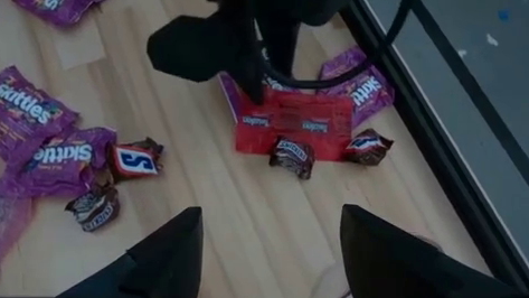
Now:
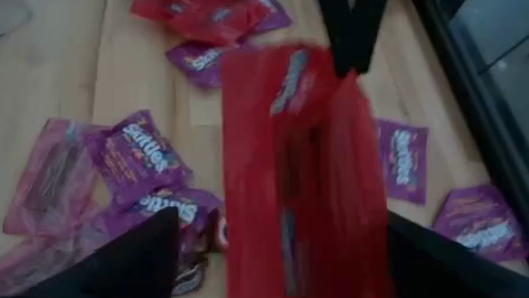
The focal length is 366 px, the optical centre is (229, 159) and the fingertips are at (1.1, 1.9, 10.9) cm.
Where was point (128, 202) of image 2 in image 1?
[22, 162]
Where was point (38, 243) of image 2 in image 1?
out of view
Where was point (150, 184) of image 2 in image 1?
[38, 138]
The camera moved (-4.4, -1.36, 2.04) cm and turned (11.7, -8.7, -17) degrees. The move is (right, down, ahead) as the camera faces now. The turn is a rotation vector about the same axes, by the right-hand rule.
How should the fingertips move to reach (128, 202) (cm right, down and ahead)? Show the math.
Match in image 1: (22, 162)
Lens distortion: small
Without the rotation = (22, 162) rotated by (-11.7, 8.7, 17) degrees = (85, 184)
Disparity in x = 85 − 128 = -43 px
Pixels from centre = 85 − 229 = -144 px
Depth = (focal length × move right − pixels from centre × move ahead) ÷ disparity = (366 × (-4.4) − (-144) × 2.04) ÷ (-43) = (-1610.4 − (-293.76)) ÷ (-43) = -1316.64 ÷ (-43) = 30.6 cm
Right of the camera = (x − centre x) × depth ÷ focal length = (128 − 229) × 30.6 ÷ 366 = -8.4 cm
Down from the camera = (y − centre y) × depth ÷ focal length = (202 − 159) × 30.6 ÷ 366 = 3.6 cm
Offset = (right, down, depth) − fingertips = (-8.4, 3.6, 30.6) − (1.1, 1.9, 10.9) = (-9.5, 1.7, 19.7) cm
Would the fingertips close on that exact spot? no
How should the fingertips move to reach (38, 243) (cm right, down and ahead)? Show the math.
Match in image 1: out of view, so can't triangulate
Depth by eye ≈ 28.5 cm
Right of the camera = (x − centre x) × depth ÷ focal length = (38 − 229) × 28.5 ÷ 366 = -14.9 cm
Down from the camera = (y − centre y) × depth ÷ focal length = (243 − 159) × 28.5 ÷ 366 = 6.5 cm
Offset = (right, down, depth) − fingertips = (-14.9, 6.5, 28.5) − (1.1, 1.9, 10.9) = (-16.0, 4.6, 17.6) cm
Would the fingertips close on that exact spot? no
